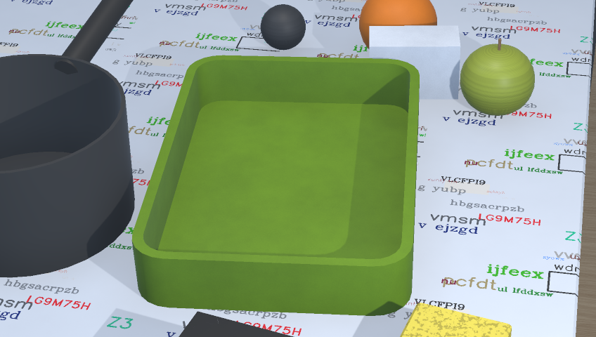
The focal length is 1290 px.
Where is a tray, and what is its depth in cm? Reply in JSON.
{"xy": [284, 188], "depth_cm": 103.4}
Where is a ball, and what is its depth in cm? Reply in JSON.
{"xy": [282, 27], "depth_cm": 119.7}
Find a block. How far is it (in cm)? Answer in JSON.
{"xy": [422, 54], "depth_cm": 111.9}
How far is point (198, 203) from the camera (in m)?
1.021
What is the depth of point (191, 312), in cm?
91.7
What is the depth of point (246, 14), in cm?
128.8
